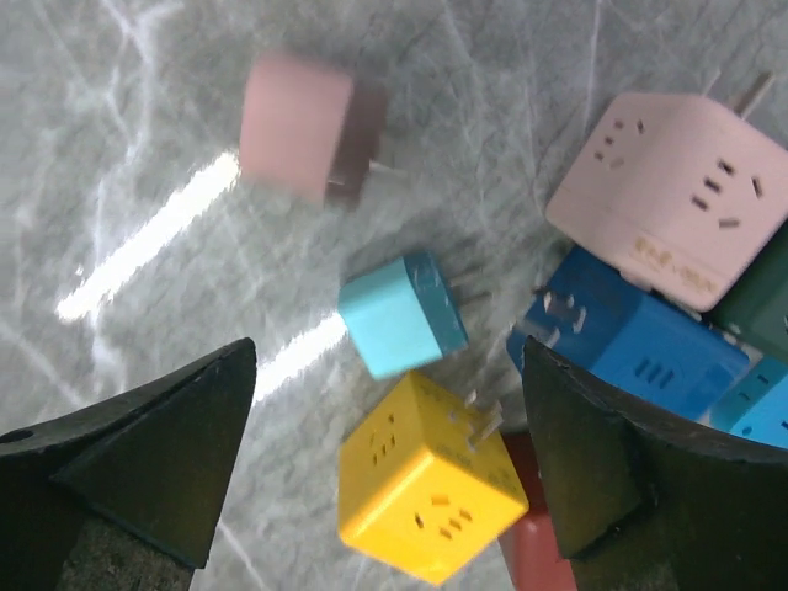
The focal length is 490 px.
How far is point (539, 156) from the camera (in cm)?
20.1
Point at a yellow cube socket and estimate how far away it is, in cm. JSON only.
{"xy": [425, 493], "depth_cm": 19.1}
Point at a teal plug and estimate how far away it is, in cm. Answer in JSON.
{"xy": [400, 314], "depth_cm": 19.4}
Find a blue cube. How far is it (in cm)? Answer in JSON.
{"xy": [640, 339], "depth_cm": 17.0}
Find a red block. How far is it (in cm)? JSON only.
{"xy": [530, 548], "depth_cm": 21.7}
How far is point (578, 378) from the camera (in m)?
0.109
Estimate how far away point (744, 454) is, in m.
0.063
